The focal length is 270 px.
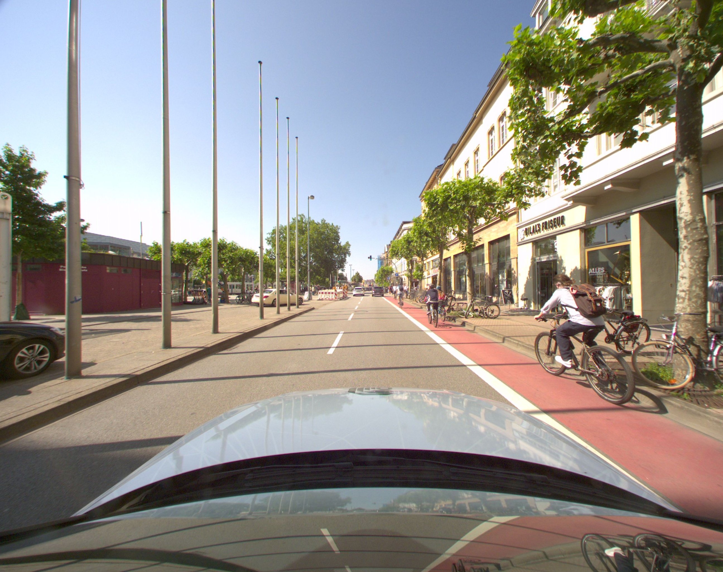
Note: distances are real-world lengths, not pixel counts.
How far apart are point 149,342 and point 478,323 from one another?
34.3ft

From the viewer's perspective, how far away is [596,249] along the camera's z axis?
11.7m

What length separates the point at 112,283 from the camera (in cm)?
1576

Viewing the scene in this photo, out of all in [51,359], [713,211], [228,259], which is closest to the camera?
[51,359]

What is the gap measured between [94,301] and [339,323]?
1441cm

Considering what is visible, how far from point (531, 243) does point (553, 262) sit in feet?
4.91

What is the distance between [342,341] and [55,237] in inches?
538

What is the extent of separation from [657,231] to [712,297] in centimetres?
341

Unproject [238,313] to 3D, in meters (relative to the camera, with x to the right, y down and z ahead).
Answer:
(-7.28, 1.62, 15.41)

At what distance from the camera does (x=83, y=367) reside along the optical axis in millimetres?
4482

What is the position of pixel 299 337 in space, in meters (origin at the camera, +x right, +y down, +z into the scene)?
(-2.06, 1.61, 8.30)

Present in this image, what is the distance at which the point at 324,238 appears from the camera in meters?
61.4

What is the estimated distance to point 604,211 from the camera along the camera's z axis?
1060cm

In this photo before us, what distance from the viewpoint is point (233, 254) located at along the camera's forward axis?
78.2 ft

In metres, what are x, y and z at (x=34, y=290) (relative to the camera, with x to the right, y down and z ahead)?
(-16.75, 0.32, 13.65)

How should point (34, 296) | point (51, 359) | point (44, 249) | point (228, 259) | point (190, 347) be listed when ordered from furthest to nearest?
point (228, 259) → point (34, 296) → point (44, 249) → point (190, 347) → point (51, 359)

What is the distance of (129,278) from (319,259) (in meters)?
40.9

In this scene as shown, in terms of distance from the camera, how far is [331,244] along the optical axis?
65.8m

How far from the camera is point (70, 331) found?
4.33 metres

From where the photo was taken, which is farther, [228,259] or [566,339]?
[228,259]

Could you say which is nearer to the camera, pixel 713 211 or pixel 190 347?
pixel 190 347

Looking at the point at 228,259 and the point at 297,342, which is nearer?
the point at 297,342

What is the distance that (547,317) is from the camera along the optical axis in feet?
13.9
